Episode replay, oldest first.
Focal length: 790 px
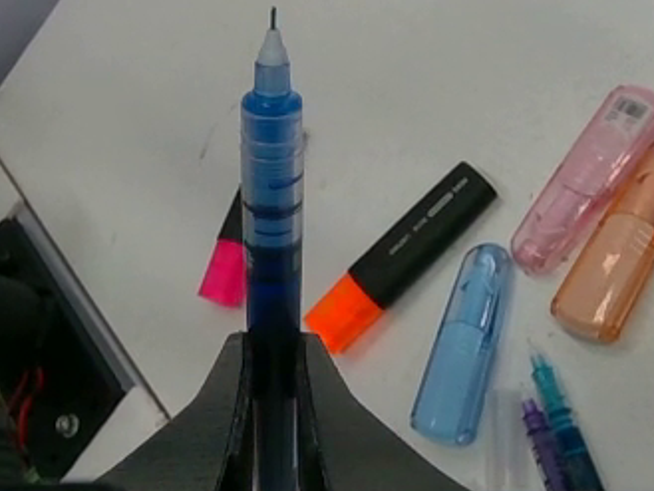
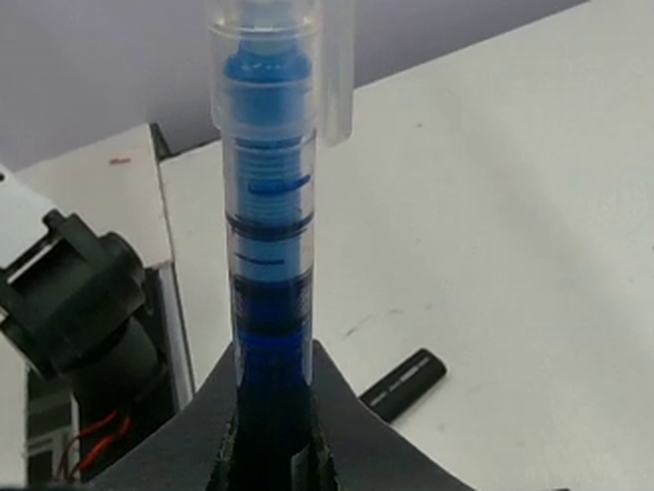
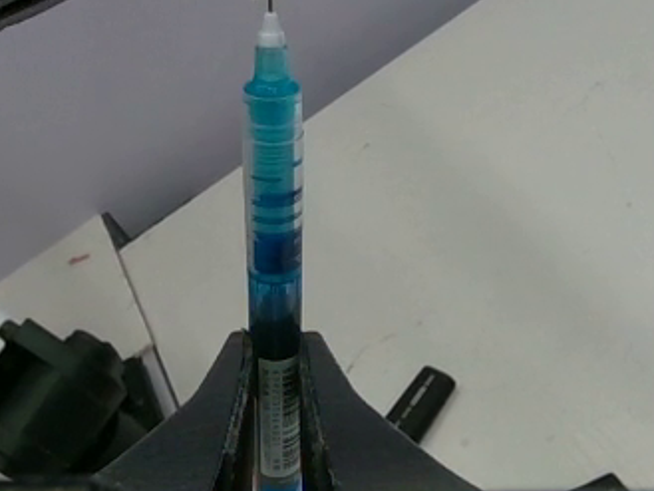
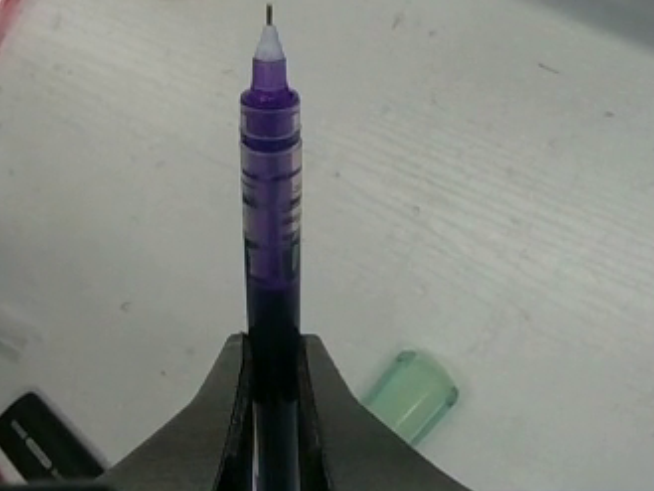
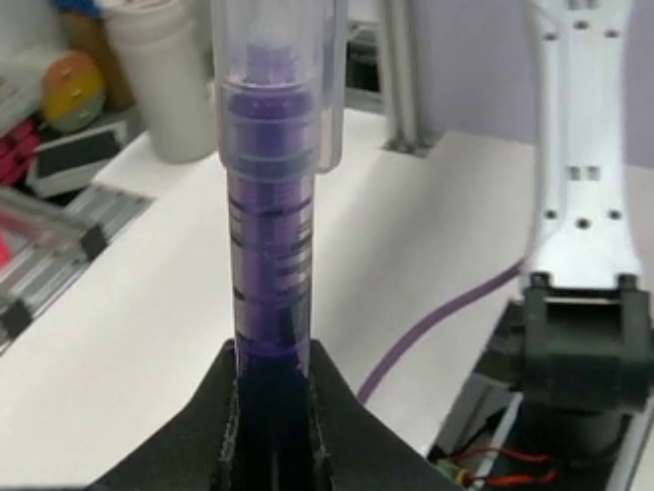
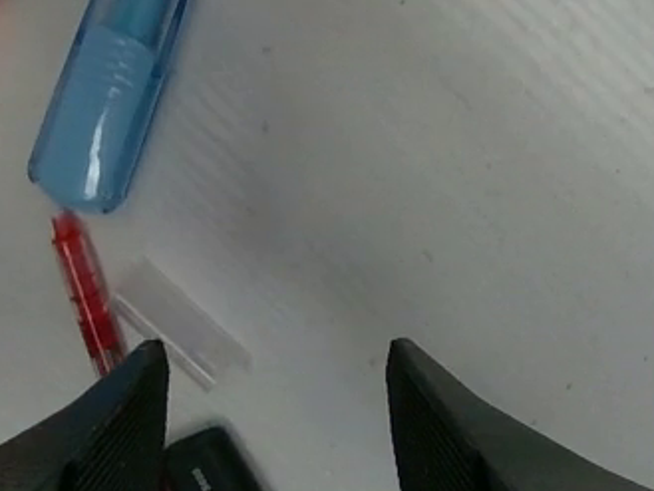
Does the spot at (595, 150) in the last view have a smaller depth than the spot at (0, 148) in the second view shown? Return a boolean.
True
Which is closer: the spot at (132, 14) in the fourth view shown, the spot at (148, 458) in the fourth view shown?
The spot at (148, 458) in the fourth view shown.
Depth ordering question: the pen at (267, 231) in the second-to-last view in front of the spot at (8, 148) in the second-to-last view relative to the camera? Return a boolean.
True
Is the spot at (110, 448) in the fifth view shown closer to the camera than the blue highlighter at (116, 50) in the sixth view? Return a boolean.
False
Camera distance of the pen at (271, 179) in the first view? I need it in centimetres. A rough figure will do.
12 centimeters.
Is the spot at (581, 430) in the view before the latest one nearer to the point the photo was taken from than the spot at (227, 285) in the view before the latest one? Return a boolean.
True
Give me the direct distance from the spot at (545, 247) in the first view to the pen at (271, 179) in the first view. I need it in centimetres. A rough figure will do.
22 centimeters.
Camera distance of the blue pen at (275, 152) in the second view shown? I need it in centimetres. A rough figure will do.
8 centimeters.
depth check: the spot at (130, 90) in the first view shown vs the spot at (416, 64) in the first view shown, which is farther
The spot at (130, 90) in the first view shown.
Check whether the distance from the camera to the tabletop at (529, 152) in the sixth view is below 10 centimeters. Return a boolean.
False
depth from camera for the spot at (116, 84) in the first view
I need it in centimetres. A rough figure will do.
54 centimeters.
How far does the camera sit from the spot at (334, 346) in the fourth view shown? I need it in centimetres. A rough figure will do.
31 centimeters.
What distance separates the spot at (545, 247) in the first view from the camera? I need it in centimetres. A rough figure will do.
32 centimeters.
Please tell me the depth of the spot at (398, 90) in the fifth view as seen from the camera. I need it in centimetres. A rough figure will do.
77 centimeters.
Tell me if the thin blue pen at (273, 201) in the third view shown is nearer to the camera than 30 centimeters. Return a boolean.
True
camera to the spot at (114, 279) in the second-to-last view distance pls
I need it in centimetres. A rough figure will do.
73 centimeters.
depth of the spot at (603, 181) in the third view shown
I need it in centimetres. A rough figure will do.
53 centimeters.
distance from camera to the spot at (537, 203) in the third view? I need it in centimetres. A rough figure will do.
54 centimeters.
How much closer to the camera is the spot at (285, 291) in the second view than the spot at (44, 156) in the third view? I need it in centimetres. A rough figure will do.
59 centimeters.
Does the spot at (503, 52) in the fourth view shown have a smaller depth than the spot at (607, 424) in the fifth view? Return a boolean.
True
